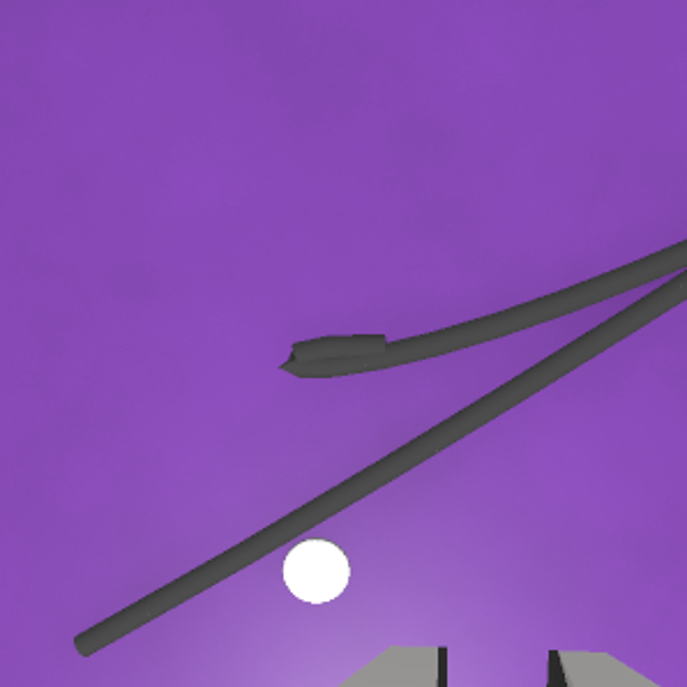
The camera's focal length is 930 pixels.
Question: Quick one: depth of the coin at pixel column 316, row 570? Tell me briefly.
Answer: Maybe 26.4 cm.

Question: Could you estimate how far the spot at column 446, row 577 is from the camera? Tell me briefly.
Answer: The depth is 26.3 cm.

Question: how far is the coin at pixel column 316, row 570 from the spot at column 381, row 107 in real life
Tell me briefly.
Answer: They're about 12.9 cm apart.

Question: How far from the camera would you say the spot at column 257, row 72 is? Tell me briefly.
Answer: It's about 25.3 cm away.

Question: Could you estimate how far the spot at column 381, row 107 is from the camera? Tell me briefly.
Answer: Its depth is about 25.1 cm.

